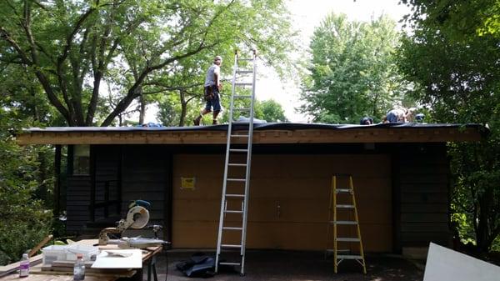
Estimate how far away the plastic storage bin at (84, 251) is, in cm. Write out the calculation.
Opposite edges: (65, 250), (99, 251)
Physical size: about 29.1 cm
Size in the image = sqrt((99 - 65)^2 + (251 - 250)^2) = 34 px
Focal length: about 420 px
Distance from the camera = focal length * physical size / size in the image = 420 * 29.1 / 34 = 359.5 cm
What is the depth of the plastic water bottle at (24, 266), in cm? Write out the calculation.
Opposite edges: (25, 253), (23, 277)
Physical size: about 19.8 cm
Size in the image = sqrt((25 - 23)^2 + (277 - 253)^2) = 24 px
Distance from the camera = focal length * physical size / size in the image = 420 * 19.8 / 24 = 346.5 cm
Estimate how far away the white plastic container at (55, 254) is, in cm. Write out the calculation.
Opposite edges: (42, 254), (65, 255)
Physical size: about 20.4 cm
Size in the image = sqrt((65 - 42)^2 + (255 - 254)^2) = 23 px
Distance from the camera = focal length * physical size / size in the image = 420 * 20.4 / 23 = 372.5 cm
